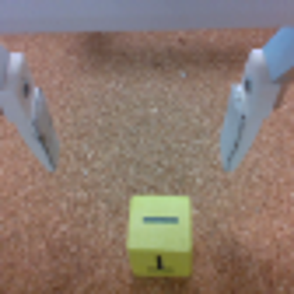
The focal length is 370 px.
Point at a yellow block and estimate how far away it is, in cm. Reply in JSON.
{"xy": [162, 236], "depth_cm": 19.8}
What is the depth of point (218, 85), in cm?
32.5
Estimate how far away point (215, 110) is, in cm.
30.6
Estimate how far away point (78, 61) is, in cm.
36.2
